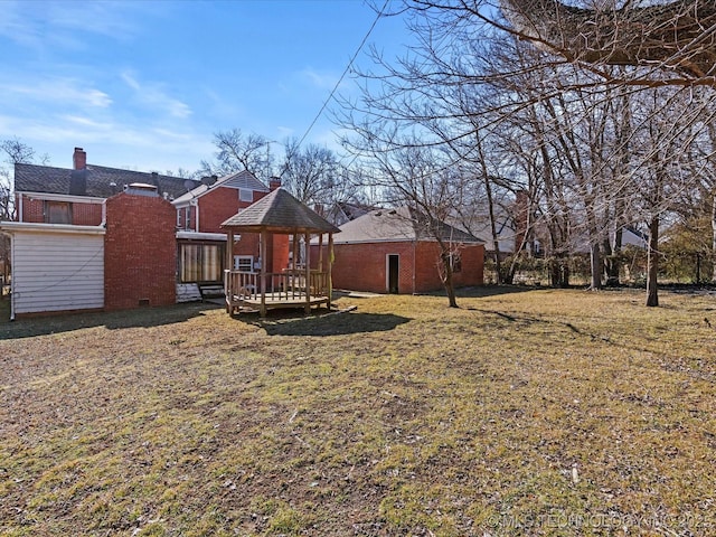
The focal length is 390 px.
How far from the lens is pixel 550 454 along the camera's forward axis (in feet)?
11.2

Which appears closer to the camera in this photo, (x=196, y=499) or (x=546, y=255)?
(x=196, y=499)

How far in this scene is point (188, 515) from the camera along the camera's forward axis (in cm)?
271

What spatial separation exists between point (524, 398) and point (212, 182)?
25648 millimetres

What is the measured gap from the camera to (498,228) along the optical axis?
90.8 feet

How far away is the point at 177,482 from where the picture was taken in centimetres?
309

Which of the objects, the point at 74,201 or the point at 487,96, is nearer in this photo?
the point at 487,96

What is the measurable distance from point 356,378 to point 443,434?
1.88m

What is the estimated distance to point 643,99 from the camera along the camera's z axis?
4578 millimetres

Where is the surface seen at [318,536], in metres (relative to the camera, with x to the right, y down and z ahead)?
(-0.25, 1.71, 2.50)

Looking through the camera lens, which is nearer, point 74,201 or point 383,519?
point 383,519

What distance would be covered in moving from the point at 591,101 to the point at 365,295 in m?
14.0

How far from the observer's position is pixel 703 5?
2.56 meters

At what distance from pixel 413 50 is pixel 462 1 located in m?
0.85

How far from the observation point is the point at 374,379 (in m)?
5.43

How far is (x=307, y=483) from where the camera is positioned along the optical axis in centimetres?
308

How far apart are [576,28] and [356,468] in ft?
12.6

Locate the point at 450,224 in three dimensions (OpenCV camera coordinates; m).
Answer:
(4.38, -2.10, 18.66)

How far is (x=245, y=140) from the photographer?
38.6 m

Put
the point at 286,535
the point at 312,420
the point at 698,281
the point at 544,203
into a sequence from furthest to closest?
the point at 698,281 → the point at 544,203 → the point at 312,420 → the point at 286,535

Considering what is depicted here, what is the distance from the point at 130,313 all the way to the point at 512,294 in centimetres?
1428

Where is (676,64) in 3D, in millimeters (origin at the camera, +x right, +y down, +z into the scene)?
(2134, -1369, 2635)

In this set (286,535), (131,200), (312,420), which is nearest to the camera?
(286,535)
